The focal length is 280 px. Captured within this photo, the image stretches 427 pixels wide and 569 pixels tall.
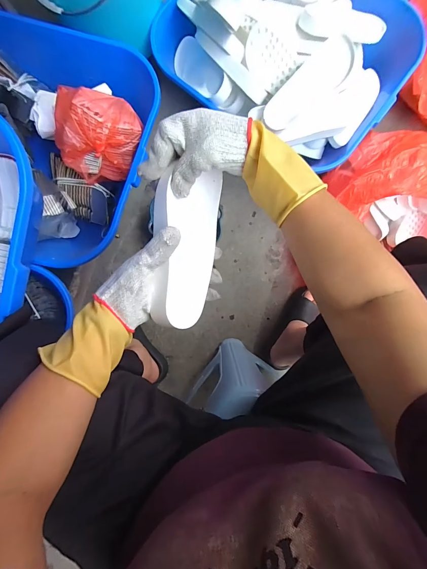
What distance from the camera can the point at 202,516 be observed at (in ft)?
0.677

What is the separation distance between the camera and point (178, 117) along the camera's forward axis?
0.342m

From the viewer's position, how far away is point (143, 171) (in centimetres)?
36.2

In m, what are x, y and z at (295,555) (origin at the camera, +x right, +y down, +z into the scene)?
(0.049, 0.161, 0.170)

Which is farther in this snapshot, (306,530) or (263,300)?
(263,300)

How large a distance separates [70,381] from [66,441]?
5.9cm

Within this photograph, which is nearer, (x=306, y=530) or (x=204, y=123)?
(x=306, y=530)

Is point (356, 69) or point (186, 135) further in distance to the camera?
point (356, 69)

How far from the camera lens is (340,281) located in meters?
0.292

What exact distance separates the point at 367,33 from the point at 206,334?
90.4cm

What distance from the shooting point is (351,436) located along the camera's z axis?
38.4cm

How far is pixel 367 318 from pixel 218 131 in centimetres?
25.8

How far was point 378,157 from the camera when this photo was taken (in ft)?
2.474

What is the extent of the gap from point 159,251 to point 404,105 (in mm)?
951

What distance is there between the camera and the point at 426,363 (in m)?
0.221

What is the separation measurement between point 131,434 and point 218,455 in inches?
4.69

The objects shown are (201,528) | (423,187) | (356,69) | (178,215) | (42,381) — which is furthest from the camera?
(356,69)

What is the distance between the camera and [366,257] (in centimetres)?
27.7

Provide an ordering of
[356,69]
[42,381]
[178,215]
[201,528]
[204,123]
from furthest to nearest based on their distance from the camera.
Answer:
[356,69] → [178,215] → [204,123] → [42,381] → [201,528]

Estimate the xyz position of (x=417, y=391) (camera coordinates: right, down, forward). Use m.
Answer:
(0.150, 0.078, 0.209)

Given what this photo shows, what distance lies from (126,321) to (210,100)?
2.052 ft

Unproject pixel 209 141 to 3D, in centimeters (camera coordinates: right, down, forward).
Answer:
(-0.4, -16.4, 32.7)

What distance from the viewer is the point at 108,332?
0.340m
